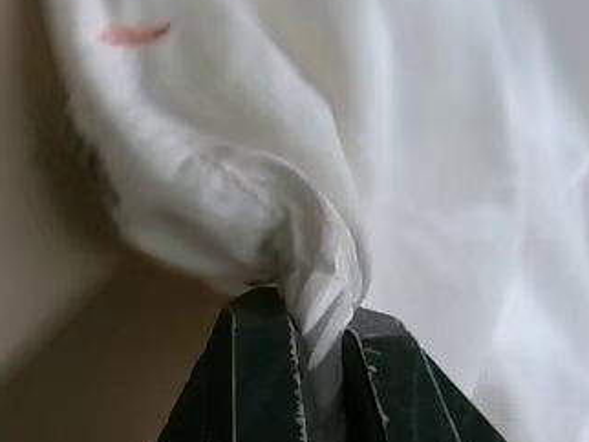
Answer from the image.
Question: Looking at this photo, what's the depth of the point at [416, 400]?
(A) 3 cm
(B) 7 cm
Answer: B

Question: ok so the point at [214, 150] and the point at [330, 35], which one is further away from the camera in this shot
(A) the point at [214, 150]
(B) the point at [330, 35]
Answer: B

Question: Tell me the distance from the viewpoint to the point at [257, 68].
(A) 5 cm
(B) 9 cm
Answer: B

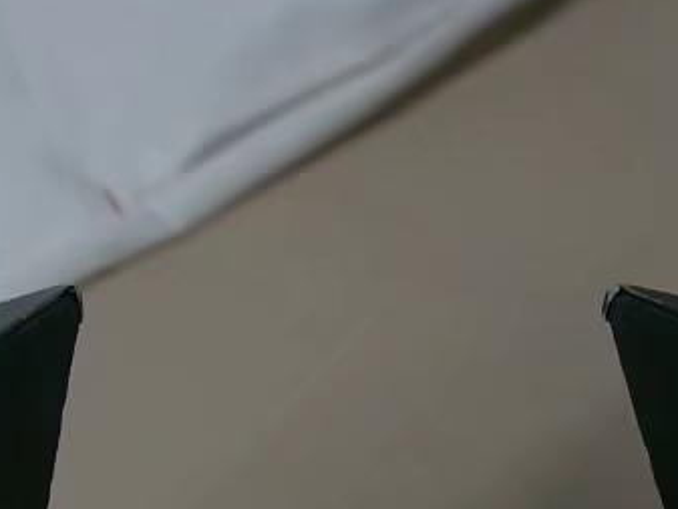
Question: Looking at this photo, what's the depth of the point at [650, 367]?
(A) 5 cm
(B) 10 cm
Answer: B

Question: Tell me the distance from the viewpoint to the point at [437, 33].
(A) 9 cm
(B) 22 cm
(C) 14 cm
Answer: B

